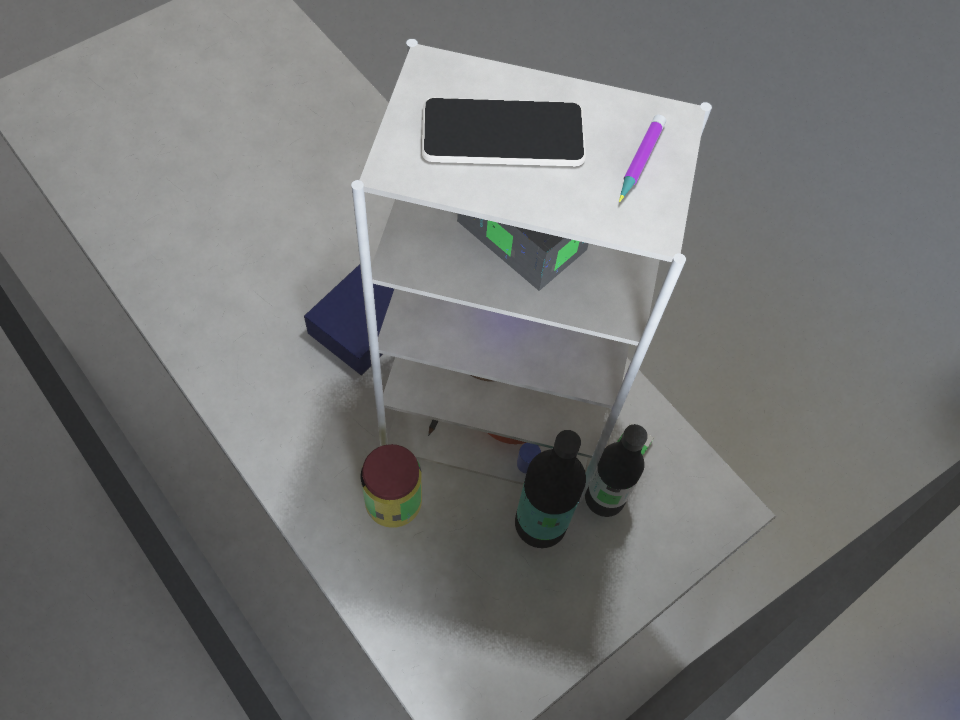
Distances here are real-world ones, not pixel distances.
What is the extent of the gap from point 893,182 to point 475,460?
74.84 inches

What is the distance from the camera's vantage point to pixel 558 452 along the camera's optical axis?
111.8 cm

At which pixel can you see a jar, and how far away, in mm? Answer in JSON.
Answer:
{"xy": [392, 485], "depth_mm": 1264}

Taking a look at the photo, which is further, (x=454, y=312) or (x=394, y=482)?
(x=394, y=482)

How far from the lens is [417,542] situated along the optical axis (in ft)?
4.46

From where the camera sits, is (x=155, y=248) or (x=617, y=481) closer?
(x=617, y=481)

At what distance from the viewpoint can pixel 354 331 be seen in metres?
1.45

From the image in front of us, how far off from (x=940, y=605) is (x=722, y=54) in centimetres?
170.8

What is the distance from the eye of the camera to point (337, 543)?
135.3 centimetres

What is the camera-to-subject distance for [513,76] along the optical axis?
93.4 centimetres

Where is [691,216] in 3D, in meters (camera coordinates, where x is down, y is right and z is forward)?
(-0.397, 0.585, 2.650)

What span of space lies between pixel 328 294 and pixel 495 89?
0.62m

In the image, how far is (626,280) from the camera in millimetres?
1016

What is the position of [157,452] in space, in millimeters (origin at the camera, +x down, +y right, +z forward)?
(218, -759, 2253)

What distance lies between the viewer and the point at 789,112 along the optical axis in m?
2.85

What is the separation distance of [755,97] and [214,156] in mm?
1816

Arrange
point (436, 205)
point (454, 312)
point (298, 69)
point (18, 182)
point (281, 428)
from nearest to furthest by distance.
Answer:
point (436, 205) → point (454, 312) → point (281, 428) → point (298, 69) → point (18, 182)

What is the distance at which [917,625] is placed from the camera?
2151 mm

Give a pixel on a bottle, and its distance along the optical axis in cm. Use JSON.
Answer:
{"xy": [551, 492], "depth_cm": 118.7}
